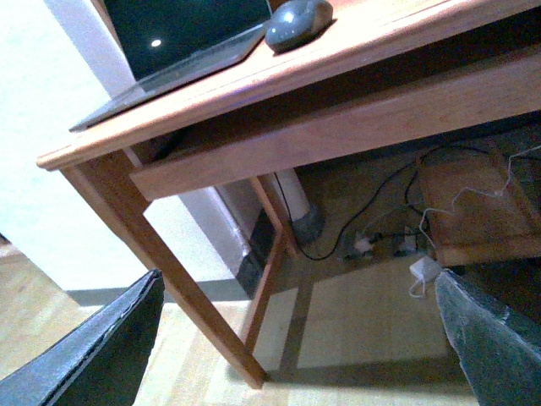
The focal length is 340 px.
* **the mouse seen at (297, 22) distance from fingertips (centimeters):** 29.6
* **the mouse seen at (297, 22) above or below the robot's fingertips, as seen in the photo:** above
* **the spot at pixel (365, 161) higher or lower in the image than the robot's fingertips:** higher
